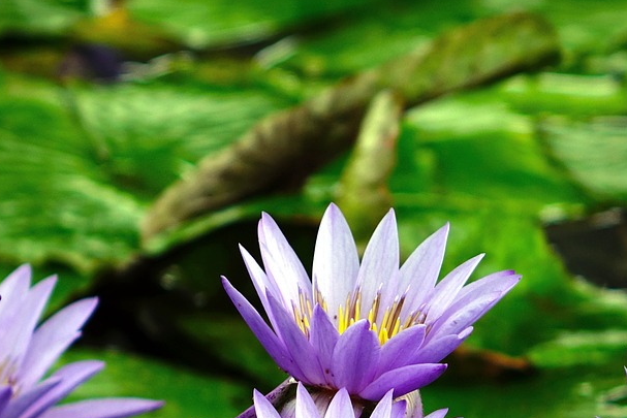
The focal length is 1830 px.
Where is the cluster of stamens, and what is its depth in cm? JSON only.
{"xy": [358, 314], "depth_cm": 70.3}
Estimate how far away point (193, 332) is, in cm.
112.8
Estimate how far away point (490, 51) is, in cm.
132.0
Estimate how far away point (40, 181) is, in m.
1.254
